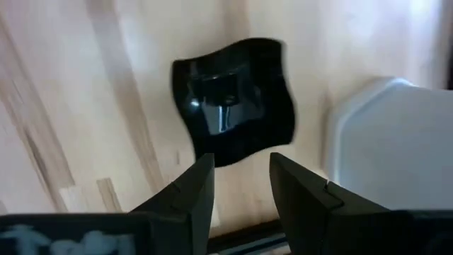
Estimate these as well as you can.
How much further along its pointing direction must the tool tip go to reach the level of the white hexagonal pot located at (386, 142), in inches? Around 2.3 inches
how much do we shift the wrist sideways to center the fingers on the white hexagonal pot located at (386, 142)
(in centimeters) Right: 10.9 centimeters
